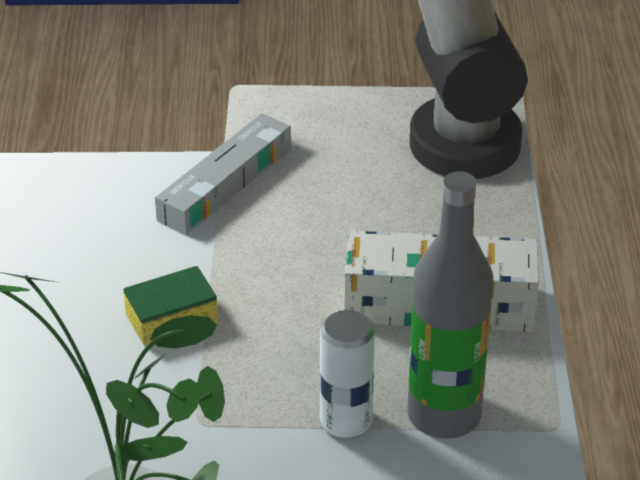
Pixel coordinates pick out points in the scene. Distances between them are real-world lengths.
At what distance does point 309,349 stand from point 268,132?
337 millimetres

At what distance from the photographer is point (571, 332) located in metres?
2.926

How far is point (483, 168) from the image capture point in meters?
2.062

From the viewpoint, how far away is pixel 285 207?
2.036 metres

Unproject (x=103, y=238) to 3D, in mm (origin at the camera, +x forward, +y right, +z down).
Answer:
(1995, -247, -2)

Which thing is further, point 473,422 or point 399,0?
point 399,0

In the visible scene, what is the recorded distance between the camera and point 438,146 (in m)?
2.066

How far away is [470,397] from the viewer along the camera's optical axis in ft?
5.682

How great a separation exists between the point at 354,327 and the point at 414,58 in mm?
1899

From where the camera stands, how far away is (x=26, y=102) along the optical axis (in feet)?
11.203

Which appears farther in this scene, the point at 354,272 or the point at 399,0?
the point at 399,0

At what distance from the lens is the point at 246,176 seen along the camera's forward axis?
6.746 feet

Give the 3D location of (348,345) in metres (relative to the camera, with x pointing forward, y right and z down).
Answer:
(1.674, 0.027, 0.101)

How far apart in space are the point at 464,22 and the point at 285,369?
17.43 inches

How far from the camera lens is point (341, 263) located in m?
1.962

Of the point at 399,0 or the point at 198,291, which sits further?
the point at 399,0

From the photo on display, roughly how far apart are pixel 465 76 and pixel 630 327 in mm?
1070
